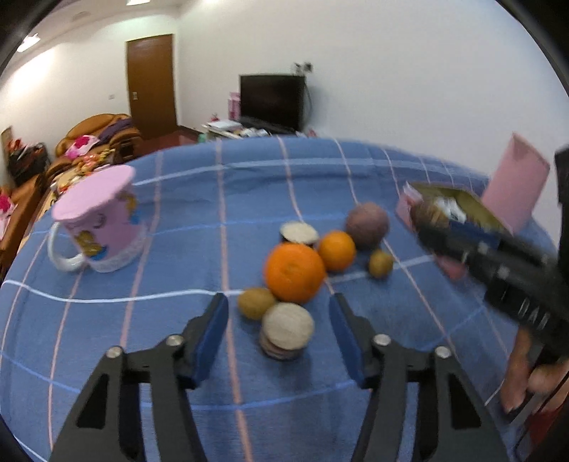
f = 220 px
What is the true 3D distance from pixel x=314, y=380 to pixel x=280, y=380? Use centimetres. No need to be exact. 2 cm
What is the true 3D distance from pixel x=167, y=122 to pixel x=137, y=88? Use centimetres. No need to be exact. 98 cm
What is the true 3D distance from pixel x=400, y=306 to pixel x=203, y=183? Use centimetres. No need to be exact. 27 cm
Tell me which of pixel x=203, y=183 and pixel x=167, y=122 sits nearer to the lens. pixel x=203, y=183
